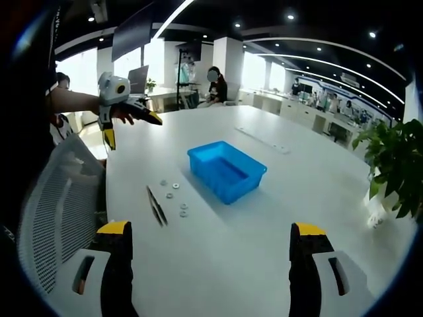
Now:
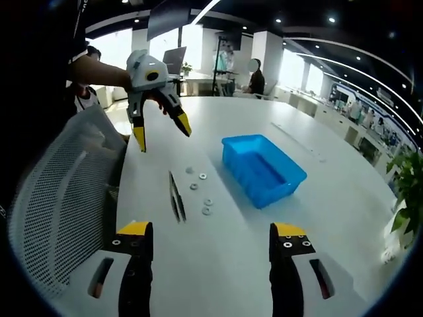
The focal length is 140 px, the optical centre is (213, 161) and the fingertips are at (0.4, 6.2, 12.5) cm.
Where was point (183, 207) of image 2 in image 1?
[163, 214]
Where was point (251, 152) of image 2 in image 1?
[216, 157]
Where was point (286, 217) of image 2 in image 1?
[254, 208]
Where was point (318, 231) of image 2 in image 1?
[289, 214]
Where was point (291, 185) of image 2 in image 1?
[254, 180]
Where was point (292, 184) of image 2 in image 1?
[255, 178]
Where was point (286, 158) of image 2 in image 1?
[246, 157]
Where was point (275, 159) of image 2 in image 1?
[237, 160]
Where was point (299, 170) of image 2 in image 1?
[259, 164]
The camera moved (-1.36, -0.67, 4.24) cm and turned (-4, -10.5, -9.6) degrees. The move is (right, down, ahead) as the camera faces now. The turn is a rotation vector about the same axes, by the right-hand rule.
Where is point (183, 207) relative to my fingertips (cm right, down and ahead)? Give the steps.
Match in image 1: (163, 214)
Lens distortion: too large to triangulate
Depth ≈ 21.9 cm
Right of the camera ≈ -4.9 cm
Down from the camera ≈ 7.6 cm
From the fingertips = (right, down, depth) − fingertips = (-4.9, 7.6, 21.9) − (0.4, 6.2, 12.5) = (-5.3, 1.4, 9.4) cm
Between the fingers? no
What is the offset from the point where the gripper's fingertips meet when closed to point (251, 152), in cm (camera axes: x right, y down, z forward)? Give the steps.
Match in image 1: (216, 157)
Lens distortion: small
Without the rotation = (216, 157) rotated by (4, 10.5, 9.6) degrees = (244, 150)
Shift in x = 244 − 251 = -7 px, too small to triangulate
Depth ≈ 35.2 cm
Right of the camera ≈ 9.9 cm
Down from the camera ≈ -2.5 cm
From the fingertips = (right, down, depth) − fingertips = (9.9, -2.5, 35.2) − (0.4, 6.2, 12.5) = (9.5, -8.7, 22.7) cm
Between the fingers? no
